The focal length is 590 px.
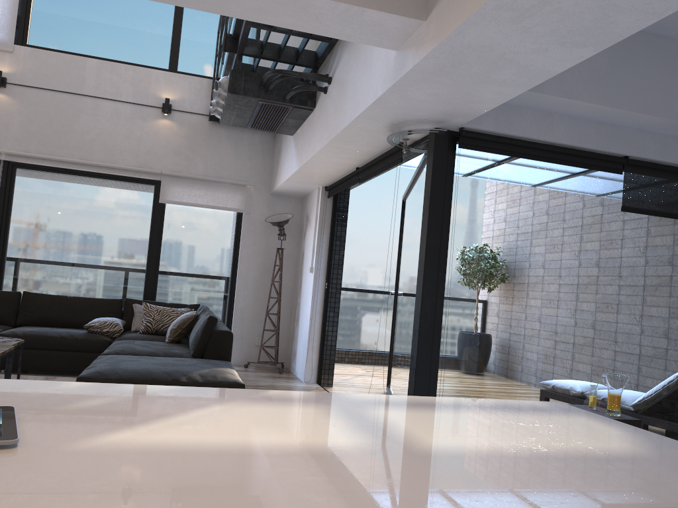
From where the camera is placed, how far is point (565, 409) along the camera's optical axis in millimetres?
1624

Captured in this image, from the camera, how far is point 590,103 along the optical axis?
11.6ft

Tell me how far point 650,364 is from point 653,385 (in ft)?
0.48

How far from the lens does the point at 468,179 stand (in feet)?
12.4

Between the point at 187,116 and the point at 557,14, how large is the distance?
5340 millimetres

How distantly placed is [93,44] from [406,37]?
504 cm

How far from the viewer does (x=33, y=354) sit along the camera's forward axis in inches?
204

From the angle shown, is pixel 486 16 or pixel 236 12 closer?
pixel 486 16

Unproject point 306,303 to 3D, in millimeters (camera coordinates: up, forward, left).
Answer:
(-432, 6292, 344)

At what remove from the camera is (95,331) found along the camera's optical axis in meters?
5.48

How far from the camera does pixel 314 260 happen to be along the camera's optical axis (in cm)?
612

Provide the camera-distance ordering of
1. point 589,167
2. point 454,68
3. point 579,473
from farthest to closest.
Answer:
1. point 589,167
2. point 454,68
3. point 579,473

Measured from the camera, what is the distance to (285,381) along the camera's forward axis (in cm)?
599

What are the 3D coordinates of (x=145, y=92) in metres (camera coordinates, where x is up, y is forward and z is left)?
(1.93, 6.65, 2.19)

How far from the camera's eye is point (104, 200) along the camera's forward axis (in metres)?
6.59

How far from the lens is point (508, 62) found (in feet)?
8.52

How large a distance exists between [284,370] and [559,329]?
3.68 meters

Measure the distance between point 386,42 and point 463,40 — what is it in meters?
0.58

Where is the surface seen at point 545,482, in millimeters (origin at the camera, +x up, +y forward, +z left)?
(-347, 927, -327)

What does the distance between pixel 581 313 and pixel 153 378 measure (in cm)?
282

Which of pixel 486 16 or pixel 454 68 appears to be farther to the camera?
pixel 454 68

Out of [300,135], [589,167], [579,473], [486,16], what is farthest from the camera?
[300,135]

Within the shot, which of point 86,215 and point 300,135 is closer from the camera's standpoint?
point 300,135
